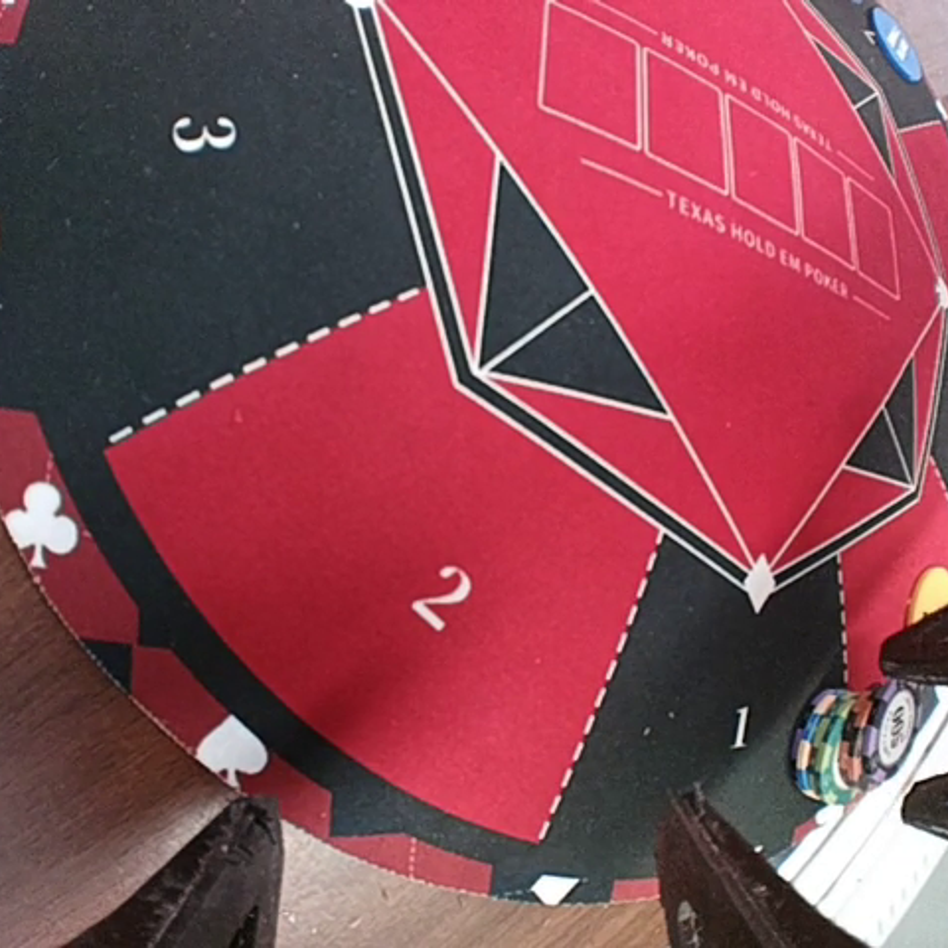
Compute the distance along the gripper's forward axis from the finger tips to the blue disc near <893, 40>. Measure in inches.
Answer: About 11.3 in, forward only.
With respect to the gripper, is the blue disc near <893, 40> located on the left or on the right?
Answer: Right.
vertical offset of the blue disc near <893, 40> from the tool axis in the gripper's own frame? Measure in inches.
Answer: The gripper should go 8.2 in up.
